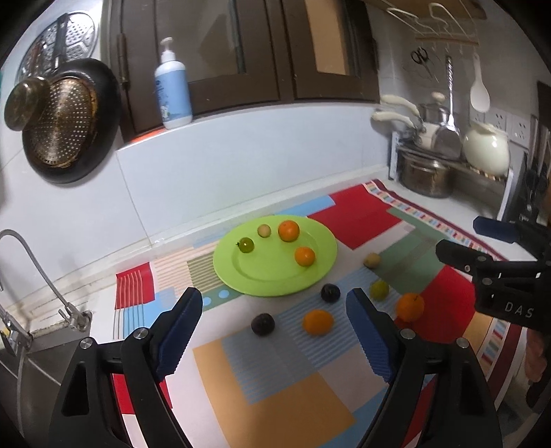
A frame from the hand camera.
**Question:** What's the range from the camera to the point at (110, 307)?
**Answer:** 28.6 cm

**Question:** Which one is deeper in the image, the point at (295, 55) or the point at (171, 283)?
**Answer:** The point at (295, 55)

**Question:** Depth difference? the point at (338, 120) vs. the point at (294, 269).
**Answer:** 13.2 cm

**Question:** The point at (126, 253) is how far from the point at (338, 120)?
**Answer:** 56.9 cm

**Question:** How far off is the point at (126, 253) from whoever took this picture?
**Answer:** 35.7 cm

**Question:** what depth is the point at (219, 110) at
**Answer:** 40.0 cm

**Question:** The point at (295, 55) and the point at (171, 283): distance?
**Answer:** 58.0 cm

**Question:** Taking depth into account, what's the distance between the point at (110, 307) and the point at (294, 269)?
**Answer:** 35.1 cm

